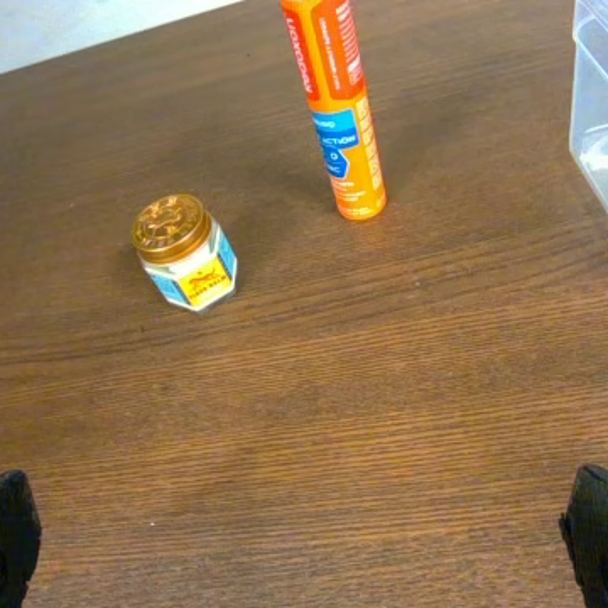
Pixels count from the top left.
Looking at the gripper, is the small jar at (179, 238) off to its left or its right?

Left for the small jar at (179, 238).

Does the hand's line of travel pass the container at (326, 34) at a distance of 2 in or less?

No

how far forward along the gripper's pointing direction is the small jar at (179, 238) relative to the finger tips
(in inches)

7.0 in in the pointing direction.

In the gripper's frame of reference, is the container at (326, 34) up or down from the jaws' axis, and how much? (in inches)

The gripper should go 2.9 in up.

